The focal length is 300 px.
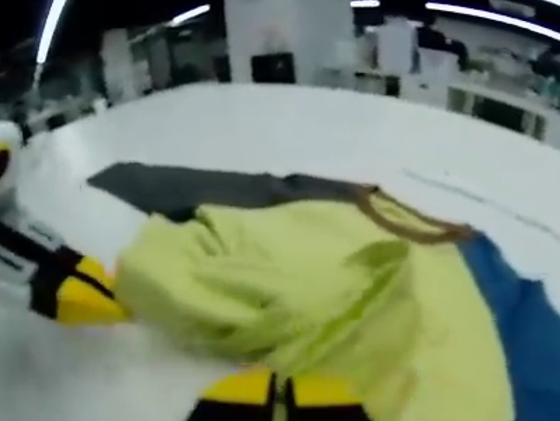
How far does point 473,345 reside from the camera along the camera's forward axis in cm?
15.2

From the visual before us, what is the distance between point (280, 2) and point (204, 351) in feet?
9.898

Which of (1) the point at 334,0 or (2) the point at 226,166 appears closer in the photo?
(2) the point at 226,166

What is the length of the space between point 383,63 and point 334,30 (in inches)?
39.95

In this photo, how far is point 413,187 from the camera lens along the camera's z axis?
35.6 cm

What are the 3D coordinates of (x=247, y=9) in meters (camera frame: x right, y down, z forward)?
(-0.323, -2.129, 2.552)

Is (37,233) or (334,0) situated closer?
(37,233)

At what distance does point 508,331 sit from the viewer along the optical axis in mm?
156

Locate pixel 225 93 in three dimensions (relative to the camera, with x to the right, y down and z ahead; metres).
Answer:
(-0.223, -0.489, 1.138)

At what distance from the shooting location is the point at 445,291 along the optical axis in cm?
19.8

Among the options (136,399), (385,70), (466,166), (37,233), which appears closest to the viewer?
(136,399)

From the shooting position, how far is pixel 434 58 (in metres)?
1.868

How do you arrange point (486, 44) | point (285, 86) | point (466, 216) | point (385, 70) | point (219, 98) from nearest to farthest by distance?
1. point (466, 216)
2. point (219, 98)
3. point (285, 86)
4. point (385, 70)
5. point (486, 44)

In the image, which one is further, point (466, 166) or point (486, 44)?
point (486, 44)

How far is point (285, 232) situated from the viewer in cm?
26.8

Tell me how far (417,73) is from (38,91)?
18.230 feet

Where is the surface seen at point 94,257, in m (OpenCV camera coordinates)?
(-0.201, 0.048, 0.271)

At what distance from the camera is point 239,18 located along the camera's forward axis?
105.01 inches

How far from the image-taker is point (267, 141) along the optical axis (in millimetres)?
537

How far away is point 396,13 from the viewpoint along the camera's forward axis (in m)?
3.794

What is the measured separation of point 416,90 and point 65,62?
538.4 centimetres

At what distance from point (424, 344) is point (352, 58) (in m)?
2.640

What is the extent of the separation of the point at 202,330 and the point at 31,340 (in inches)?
7.05
